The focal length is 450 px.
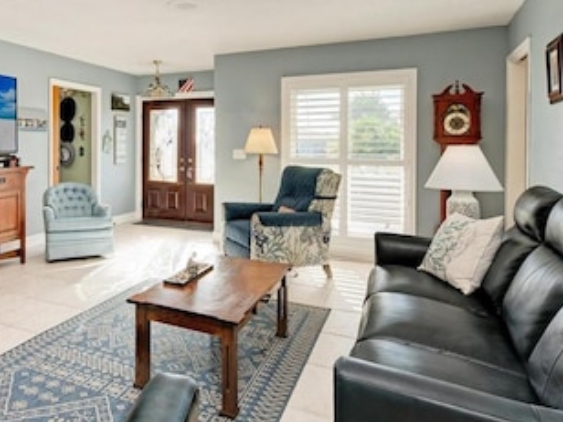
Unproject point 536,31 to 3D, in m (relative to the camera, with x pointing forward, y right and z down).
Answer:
(3.67, 1.79, -1.35)

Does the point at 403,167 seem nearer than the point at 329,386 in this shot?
No

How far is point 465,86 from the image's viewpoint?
16.3 ft

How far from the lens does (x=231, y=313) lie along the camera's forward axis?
7.48 ft

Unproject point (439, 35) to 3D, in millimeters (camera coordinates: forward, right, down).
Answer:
(4979, 1571, -1860)

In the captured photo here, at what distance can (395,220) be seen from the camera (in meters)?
5.34

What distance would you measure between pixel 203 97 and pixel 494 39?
3.76 meters

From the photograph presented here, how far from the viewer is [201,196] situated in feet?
23.2

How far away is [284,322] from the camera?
3.15 metres

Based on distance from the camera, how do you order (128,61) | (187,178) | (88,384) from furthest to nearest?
(187,178), (128,61), (88,384)

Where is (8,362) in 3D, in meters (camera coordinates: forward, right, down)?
(2.43, -1.54, 0.85)

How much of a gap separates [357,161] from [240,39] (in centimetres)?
187

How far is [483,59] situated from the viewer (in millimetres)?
4935

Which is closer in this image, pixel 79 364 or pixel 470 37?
pixel 79 364

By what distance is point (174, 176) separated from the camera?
283 inches

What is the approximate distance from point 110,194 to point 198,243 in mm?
1913

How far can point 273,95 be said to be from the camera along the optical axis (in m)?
5.49

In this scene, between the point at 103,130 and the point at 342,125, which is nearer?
the point at 342,125

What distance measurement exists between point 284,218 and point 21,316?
2170mm

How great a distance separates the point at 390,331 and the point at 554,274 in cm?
66

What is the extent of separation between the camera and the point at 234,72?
18.2 feet

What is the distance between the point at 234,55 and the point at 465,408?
4.93 m

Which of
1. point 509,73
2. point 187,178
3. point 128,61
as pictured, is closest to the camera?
point 509,73
